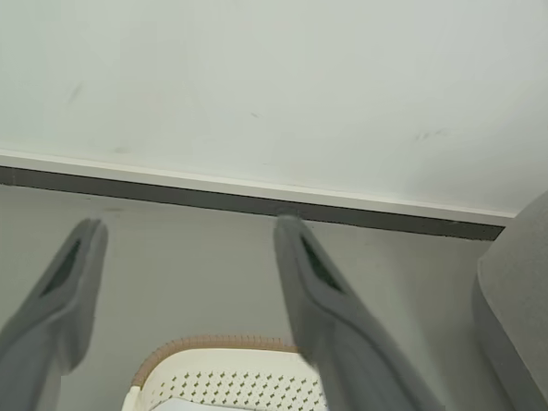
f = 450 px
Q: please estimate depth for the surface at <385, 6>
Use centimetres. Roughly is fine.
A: 65
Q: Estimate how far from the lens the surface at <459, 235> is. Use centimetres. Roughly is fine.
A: 97
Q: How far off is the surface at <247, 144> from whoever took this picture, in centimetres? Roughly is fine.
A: 75
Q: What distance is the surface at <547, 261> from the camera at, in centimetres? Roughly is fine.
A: 60
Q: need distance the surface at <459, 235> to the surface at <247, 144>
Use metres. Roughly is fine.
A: 0.48
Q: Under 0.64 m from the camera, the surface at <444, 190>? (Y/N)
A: N
